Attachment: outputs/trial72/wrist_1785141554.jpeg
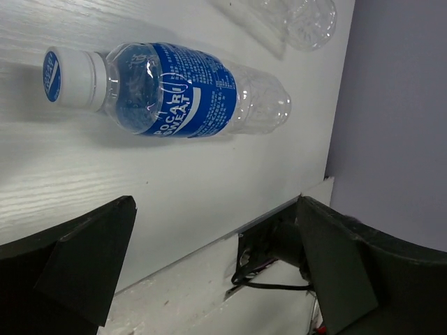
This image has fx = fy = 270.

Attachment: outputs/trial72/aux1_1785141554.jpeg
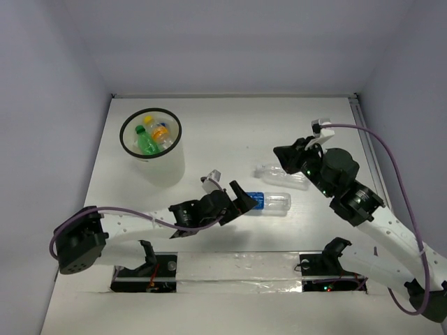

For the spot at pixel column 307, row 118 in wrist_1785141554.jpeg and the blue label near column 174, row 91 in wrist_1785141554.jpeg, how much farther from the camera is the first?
approximately 31.1 cm
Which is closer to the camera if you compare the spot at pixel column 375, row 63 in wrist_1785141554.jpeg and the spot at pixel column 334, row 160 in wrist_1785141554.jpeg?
the spot at pixel column 375, row 63 in wrist_1785141554.jpeg
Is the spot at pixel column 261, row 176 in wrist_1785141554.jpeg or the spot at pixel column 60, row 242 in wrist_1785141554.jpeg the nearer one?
the spot at pixel column 60, row 242 in wrist_1785141554.jpeg
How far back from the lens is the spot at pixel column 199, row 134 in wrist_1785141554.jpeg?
approximately 20.2 cm
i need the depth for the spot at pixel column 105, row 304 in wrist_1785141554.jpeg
approximately 11.5 cm
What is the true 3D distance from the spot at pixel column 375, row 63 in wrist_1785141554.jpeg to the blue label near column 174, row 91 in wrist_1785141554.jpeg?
approximately 57.6 cm
